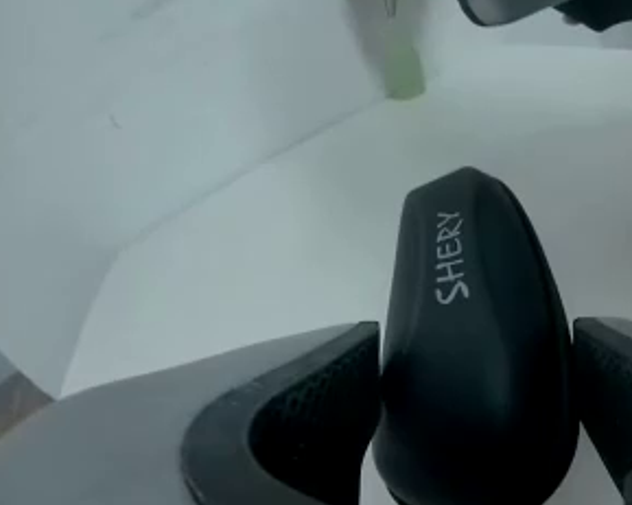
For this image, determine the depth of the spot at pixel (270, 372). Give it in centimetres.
9.2 centimeters.
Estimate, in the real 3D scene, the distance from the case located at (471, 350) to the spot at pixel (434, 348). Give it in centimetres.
1.3 centimeters.
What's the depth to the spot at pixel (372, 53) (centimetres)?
48.0 centimeters.
